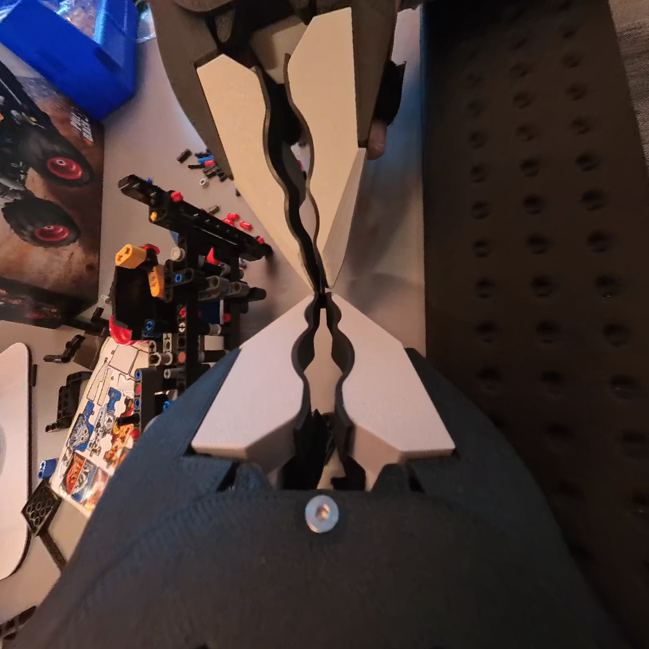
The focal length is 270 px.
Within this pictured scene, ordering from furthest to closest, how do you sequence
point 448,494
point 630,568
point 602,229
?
1. point 602,229
2. point 630,568
3. point 448,494

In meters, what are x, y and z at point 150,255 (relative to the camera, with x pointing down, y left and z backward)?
(-0.039, 0.098, -0.153)

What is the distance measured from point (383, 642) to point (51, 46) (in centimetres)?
50.9

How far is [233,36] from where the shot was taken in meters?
0.103

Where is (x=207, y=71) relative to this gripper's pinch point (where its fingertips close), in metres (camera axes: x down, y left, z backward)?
(-0.085, 0.046, 0.044)

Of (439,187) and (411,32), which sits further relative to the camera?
(411,32)

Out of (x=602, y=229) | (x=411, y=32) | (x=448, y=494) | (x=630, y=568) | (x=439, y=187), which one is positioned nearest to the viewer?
(x=448, y=494)

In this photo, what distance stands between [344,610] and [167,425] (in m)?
0.054

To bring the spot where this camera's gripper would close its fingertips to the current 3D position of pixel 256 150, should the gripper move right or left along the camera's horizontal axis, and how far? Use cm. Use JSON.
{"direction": "left", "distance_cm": 2.9}

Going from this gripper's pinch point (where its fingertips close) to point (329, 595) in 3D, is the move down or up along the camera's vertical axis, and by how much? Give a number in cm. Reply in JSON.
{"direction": "down", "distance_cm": 5.6}

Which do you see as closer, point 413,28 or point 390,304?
point 390,304

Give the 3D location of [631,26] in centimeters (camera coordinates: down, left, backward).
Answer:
(-15.2, -15.7, -13.9)

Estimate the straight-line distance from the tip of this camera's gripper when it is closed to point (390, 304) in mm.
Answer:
45

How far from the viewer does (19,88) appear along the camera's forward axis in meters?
0.272

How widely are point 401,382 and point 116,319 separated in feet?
0.484

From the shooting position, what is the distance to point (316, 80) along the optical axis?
101mm

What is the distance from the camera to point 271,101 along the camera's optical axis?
4.29 inches

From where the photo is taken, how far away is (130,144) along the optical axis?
323 millimetres

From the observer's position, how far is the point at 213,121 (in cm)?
11.5

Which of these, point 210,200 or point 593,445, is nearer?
point 593,445

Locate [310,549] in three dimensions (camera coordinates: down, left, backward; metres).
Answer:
(0.037, 0.002, -0.045)

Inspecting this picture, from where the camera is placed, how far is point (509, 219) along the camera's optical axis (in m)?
0.137

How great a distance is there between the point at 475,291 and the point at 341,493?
120mm

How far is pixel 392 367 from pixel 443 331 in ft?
0.210

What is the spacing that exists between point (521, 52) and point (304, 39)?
0.142 meters

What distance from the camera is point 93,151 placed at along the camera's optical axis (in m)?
0.330

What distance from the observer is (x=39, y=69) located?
300mm
